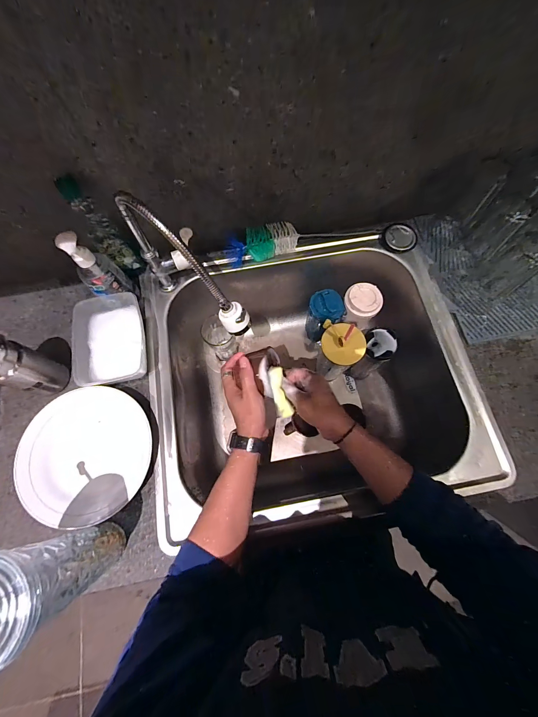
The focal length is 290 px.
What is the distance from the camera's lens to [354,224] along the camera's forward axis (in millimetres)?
642

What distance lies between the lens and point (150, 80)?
368 millimetres

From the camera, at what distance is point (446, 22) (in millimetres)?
363

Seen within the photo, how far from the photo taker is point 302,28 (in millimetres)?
347

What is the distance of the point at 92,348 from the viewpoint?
1.796 feet

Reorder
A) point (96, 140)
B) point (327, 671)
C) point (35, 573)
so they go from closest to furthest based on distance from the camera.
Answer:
point (327, 671)
point (35, 573)
point (96, 140)

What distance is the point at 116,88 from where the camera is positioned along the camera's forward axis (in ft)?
1.203

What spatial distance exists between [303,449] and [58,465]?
535mm

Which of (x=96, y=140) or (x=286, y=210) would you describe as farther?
(x=286, y=210)

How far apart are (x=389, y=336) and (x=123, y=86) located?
24.06 inches

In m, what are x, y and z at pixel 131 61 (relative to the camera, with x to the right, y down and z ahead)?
(-0.166, -0.360, 0.347)

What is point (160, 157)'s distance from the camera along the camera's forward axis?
46.0 centimetres

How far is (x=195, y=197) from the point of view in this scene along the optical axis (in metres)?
0.537

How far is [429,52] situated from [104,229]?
56.2cm

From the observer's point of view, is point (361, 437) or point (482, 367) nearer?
point (361, 437)

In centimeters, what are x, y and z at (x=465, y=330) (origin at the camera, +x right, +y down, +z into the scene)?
(39.9, -5.7, 58.3)

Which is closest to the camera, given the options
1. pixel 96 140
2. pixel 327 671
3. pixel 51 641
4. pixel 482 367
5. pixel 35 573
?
pixel 327 671

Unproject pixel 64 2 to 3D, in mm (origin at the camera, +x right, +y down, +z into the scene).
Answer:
(-212, -368, 296)

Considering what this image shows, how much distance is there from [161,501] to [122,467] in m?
0.091

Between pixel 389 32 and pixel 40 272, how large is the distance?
0.717 meters

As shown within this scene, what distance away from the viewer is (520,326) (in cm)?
58.2

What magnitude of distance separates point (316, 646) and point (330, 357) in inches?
17.97

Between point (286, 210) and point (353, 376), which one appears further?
point (353, 376)
